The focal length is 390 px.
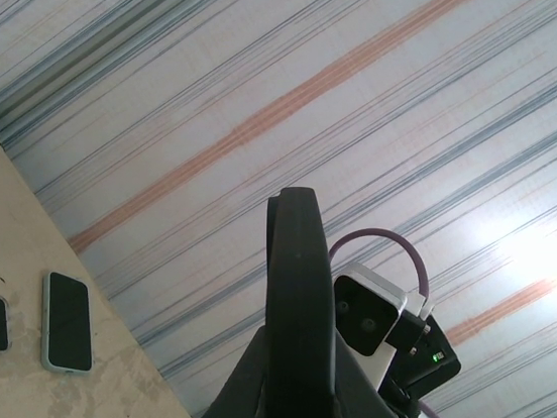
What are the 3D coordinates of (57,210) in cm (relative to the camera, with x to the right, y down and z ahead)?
(-41.0, 0.3, 73.6)

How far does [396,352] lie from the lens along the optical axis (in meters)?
0.234

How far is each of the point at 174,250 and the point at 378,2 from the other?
0.565 m

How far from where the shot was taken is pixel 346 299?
0.229 metres

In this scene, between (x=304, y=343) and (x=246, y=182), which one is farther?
(x=246, y=182)

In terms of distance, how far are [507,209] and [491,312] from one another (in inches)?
7.60

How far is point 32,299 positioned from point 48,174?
0.897 feet

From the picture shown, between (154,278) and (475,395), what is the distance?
651 mm

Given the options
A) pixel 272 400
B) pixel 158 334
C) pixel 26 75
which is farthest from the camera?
pixel 158 334

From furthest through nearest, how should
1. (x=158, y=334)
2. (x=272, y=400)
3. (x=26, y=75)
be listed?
(x=158, y=334) > (x=26, y=75) > (x=272, y=400)

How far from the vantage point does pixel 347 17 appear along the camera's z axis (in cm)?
65.8

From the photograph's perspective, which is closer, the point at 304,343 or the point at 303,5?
the point at 304,343

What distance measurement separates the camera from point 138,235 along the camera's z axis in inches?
28.94

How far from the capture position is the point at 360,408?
60mm

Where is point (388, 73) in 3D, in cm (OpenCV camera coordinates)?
(19.0, -23.3, 66.7)

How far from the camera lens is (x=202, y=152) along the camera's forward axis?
70.6 centimetres

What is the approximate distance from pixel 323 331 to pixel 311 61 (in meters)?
0.667

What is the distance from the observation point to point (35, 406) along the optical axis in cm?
46.5

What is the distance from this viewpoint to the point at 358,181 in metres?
0.697

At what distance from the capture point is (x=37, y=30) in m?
0.579

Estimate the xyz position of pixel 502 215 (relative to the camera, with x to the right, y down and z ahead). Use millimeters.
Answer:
(400, 12, 689)

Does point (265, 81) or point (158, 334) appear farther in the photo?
point (158, 334)

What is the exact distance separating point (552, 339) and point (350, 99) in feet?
1.909
